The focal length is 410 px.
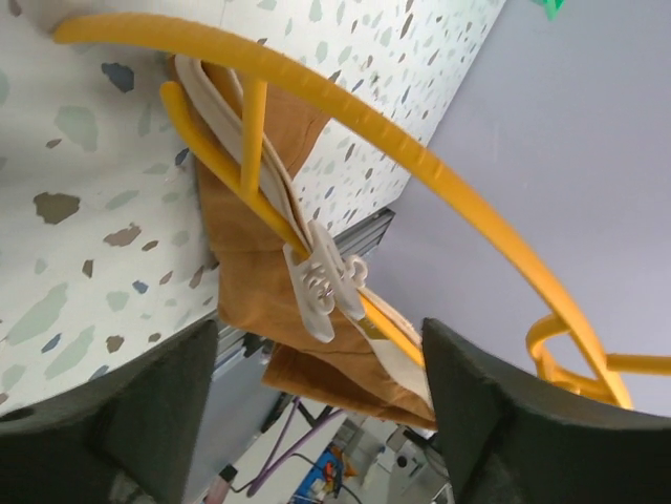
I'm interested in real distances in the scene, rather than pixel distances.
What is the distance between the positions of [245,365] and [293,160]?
0.318 metres

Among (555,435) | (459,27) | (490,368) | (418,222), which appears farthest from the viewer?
(418,222)

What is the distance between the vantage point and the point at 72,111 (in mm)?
147

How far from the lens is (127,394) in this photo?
0.271 feet

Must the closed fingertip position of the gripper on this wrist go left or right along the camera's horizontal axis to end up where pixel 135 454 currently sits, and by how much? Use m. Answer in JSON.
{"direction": "left", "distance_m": 0.035}

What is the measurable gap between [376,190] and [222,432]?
1.405 ft

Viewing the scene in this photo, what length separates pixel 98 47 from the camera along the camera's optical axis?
142mm

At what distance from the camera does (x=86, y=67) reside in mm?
142

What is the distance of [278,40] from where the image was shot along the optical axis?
219 mm

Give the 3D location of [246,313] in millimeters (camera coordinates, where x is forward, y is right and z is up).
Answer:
(275, -64, -39)

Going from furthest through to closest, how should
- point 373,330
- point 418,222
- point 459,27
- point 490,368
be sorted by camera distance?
point 418,222 → point 459,27 → point 373,330 → point 490,368

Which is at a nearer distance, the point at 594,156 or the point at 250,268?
the point at 250,268

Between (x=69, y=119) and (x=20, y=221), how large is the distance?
44mm

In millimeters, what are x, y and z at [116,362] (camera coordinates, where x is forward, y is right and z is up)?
(270, -150, -71)

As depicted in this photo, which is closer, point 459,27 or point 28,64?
point 28,64

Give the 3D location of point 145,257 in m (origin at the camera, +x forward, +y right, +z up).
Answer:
(0.231, -0.112, -0.001)

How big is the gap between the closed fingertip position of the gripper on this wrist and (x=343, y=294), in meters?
0.022

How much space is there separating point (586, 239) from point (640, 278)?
94mm

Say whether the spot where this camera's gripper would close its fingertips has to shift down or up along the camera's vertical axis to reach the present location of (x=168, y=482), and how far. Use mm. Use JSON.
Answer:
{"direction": "down", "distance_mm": 32}

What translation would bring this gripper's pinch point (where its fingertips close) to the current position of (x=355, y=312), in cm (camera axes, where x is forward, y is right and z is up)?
(1.8, 1.4, 0.1)

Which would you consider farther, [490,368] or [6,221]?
[6,221]

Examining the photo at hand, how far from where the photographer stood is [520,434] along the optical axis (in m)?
0.069

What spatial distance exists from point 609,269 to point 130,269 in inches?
26.06

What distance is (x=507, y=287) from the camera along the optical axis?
0.704 metres

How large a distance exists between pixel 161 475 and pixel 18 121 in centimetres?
12.2

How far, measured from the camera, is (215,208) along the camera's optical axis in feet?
0.795

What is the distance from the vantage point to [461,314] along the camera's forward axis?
2.494 ft
